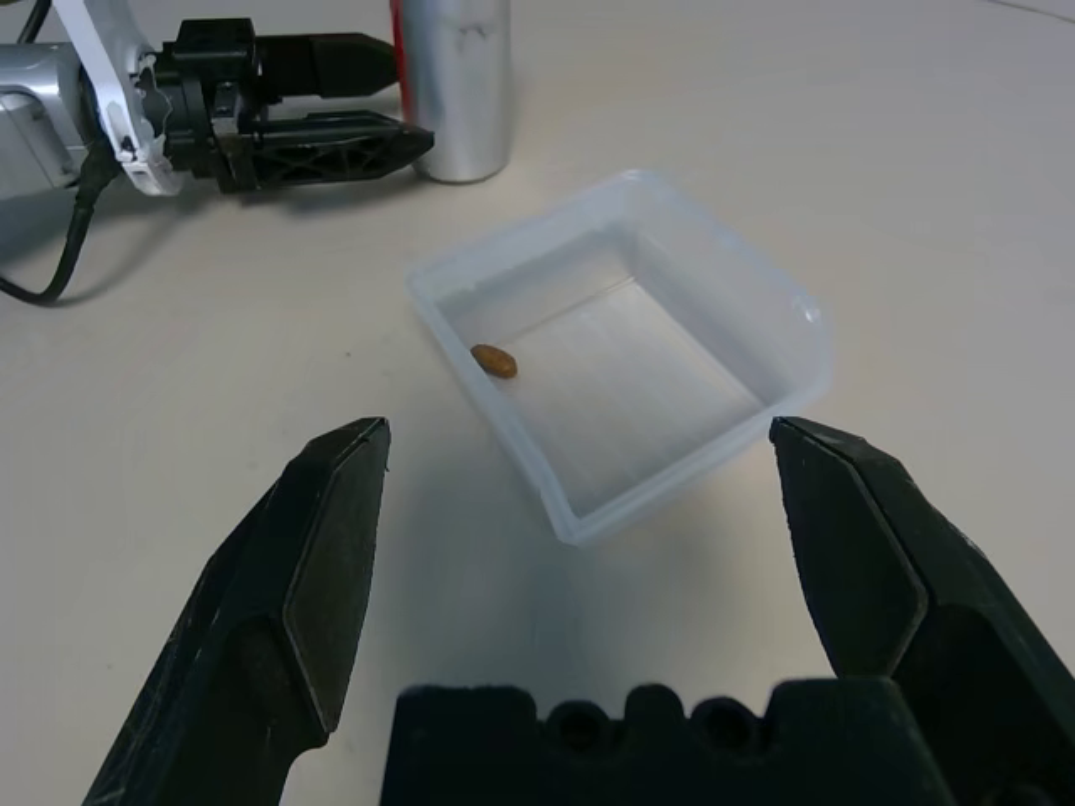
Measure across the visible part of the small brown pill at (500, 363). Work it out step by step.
Real size ~ 2.0 cm
Endpoints: (470, 349), (517, 372)
Size in the image = sqrt((517 - 470)**2 + (372 - 349)**2) = 52 px
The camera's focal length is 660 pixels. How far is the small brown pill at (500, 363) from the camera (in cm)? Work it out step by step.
Depth = focal length * real size / size in the image = 660 * 2.0 / 52 = 25.4 cm
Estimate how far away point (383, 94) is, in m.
0.379
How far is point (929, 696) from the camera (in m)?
0.078
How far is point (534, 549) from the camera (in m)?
0.205
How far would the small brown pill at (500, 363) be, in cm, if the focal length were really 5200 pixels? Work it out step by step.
Depth = focal length * real size / size in the image = 5200 * 2.0 / 52 = 200.0 cm
